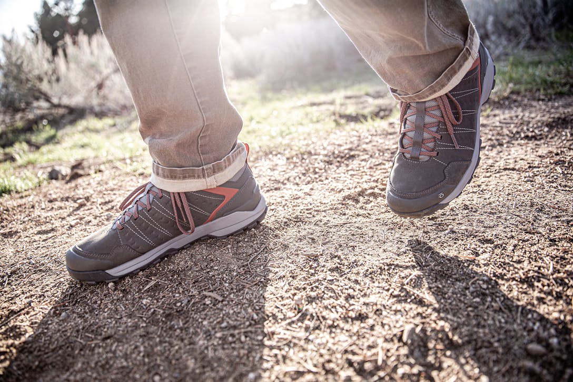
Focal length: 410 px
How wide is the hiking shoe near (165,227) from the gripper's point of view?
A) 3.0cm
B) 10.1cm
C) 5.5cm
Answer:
B
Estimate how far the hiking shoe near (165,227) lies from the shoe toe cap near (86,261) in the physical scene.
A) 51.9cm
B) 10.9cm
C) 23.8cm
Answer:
B
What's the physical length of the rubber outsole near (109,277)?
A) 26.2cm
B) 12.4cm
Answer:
A
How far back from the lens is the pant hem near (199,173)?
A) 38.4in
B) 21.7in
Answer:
B
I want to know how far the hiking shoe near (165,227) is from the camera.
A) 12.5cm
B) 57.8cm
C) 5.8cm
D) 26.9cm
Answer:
B
